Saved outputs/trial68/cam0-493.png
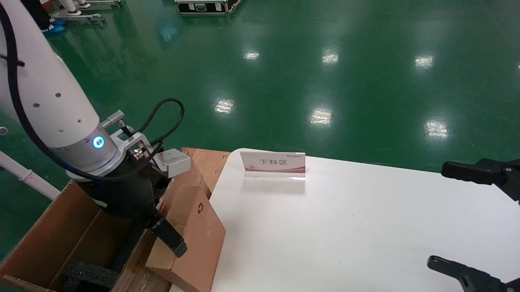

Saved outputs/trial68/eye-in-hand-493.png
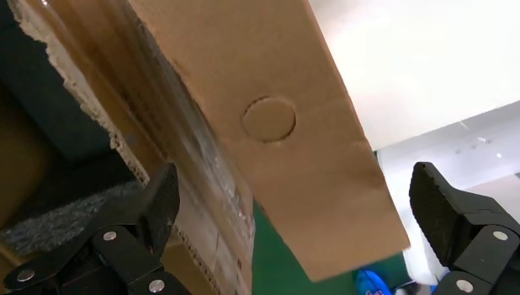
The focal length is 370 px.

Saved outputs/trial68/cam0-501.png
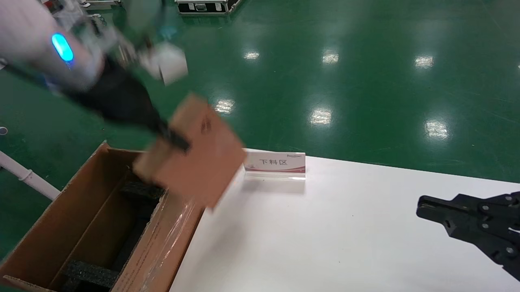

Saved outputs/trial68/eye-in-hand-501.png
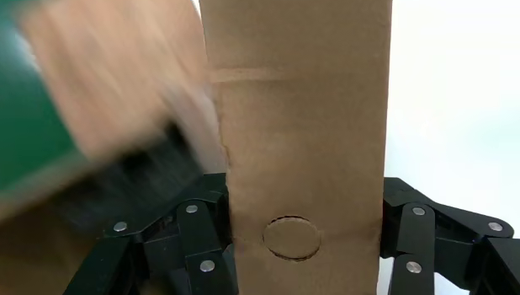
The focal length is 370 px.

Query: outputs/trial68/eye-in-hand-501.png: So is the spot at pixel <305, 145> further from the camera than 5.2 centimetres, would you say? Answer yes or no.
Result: Yes.
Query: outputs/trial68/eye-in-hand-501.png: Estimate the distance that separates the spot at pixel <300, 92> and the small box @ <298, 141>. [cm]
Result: 1.6 centimetres.
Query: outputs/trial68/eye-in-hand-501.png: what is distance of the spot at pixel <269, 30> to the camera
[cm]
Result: 10.8 centimetres.
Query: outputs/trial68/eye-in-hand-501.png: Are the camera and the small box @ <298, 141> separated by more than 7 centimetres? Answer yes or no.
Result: Yes.
